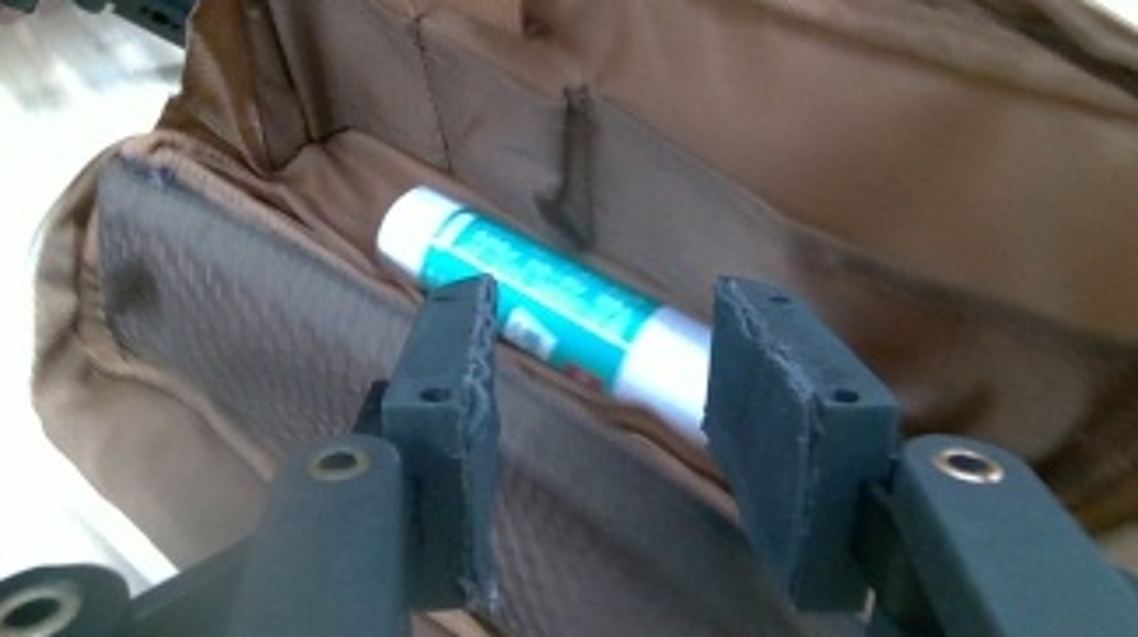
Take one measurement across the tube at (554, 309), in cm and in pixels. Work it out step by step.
Actual size ≈ 2.4 cm
Opposite edges: (532, 351), (580, 262)
Apparent size = √((580 - 532)² + (351 - 262)²) = 101 px
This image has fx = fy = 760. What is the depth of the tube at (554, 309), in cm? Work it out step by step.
Distance = focal length × actual size / apparent size = 760 × 2.4 / 101 = 18.1 cm
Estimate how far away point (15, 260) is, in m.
0.22
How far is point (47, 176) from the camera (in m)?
0.24
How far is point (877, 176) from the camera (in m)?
0.12
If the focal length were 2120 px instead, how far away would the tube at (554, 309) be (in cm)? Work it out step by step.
Distance = focal length × actual size / apparent size = 2120 × 2.4 / 101 = 50.4 cm
